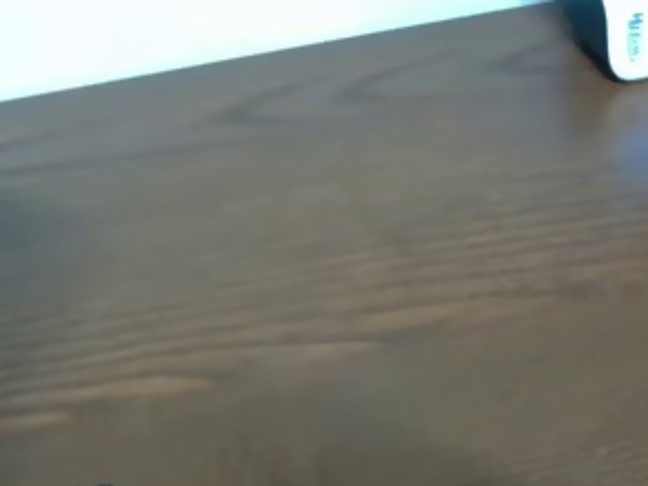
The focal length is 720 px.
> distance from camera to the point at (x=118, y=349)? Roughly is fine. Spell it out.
Thirty-five centimetres
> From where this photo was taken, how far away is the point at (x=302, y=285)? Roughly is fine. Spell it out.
Thirty-six centimetres
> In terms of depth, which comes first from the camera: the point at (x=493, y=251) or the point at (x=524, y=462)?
The point at (x=524, y=462)
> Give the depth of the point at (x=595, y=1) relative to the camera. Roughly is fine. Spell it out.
Forty-four centimetres
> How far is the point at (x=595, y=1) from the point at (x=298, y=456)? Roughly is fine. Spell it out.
Thirty-three centimetres
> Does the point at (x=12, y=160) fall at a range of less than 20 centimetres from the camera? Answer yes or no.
No
